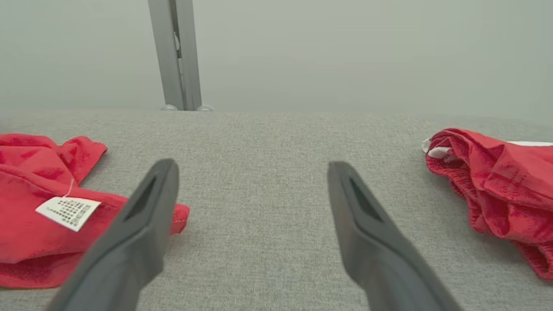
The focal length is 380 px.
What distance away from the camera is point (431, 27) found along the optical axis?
694 mm

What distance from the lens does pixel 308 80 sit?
2.443ft

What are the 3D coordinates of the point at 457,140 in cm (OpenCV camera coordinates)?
(13.5, -1.2, 29.9)

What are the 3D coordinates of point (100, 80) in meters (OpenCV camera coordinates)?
(-0.362, -0.155, 0.738)

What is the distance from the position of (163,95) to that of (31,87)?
0.288 meters

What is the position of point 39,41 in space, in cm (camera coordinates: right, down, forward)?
(-47.0, -22.6, 69.3)

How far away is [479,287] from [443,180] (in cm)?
11.1

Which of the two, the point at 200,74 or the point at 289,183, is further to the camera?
the point at 200,74

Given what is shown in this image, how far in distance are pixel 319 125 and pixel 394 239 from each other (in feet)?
1.149

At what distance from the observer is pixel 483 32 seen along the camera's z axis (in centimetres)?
70.1

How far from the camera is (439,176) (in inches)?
13.40

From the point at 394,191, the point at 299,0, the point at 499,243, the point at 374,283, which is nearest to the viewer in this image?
the point at 374,283

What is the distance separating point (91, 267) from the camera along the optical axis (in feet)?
0.233

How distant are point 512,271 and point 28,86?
0.861m

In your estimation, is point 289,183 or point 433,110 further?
point 433,110

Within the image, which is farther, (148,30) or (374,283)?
(148,30)

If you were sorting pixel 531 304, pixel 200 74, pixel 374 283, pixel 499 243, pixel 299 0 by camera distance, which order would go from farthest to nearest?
1. pixel 200 74
2. pixel 299 0
3. pixel 499 243
4. pixel 531 304
5. pixel 374 283

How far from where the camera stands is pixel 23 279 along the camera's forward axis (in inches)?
8.77

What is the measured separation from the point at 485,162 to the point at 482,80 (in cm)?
56.6

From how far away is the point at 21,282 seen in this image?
0.222 metres

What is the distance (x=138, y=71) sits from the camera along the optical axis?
73.0 centimetres

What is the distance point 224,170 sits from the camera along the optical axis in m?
0.334

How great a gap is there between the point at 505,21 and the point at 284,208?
0.625 meters
